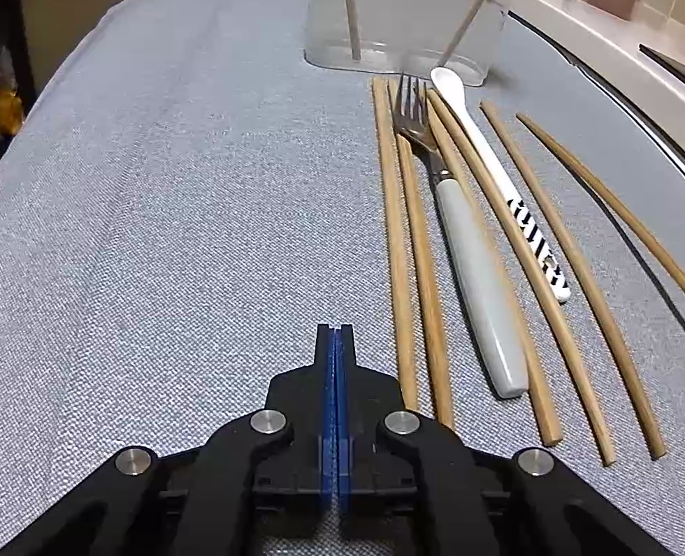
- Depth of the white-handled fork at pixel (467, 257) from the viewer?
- 15.7 centimetres
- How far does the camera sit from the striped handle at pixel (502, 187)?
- 20.1 centimetres
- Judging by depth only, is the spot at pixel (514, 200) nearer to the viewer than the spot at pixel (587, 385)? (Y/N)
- N
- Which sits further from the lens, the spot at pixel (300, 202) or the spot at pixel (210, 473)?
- the spot at pixel (300, 202)
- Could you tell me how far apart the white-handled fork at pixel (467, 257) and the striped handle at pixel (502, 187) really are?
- 6.7 centimetres
